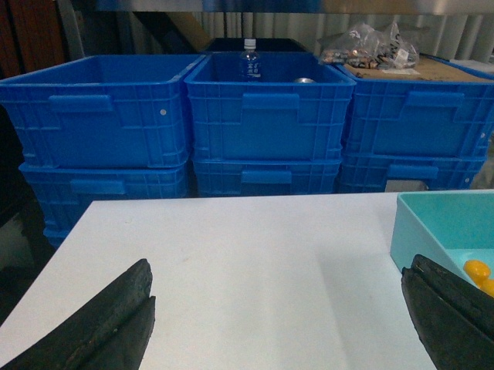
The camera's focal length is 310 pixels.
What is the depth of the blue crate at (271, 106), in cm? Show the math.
Actual span ~ 29.1 cm
Edges: (192, 106), (346, 106)
Span in the image = 346 - 192 = 154 px
Distance from the camera = focal length * actual span / span in the image = 310 * 29.1 / 154 = 58.6 cm
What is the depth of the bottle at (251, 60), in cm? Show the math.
Actual span ~ 5.3 cm
Edges: (240, 60), (259, 60)
Span in the image = 259 - 240 = 19 px
Distance from the camera = focal length * actual span / span in the image = 310 * 5.3 / 19 = 86.5 cm
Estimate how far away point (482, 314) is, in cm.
7.3
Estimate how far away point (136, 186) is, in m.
0.606
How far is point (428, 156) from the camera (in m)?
0.680
